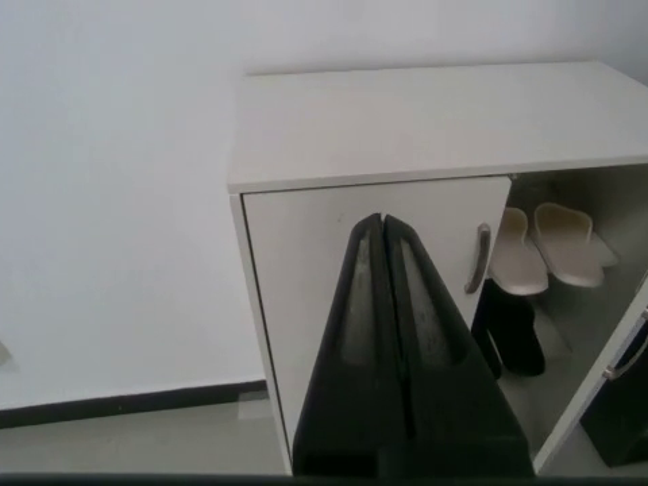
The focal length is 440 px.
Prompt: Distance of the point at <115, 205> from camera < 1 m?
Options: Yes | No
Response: Yes

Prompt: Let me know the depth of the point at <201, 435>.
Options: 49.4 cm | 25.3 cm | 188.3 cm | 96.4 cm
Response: 96.4 cm

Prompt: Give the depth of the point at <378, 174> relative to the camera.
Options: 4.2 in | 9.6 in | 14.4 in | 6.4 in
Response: 14.4 in

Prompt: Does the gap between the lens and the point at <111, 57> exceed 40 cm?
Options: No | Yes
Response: Yes

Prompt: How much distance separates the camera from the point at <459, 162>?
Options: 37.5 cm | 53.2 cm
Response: 37.5 cm

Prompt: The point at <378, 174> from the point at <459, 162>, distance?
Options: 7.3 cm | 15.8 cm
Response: 7.3 cm

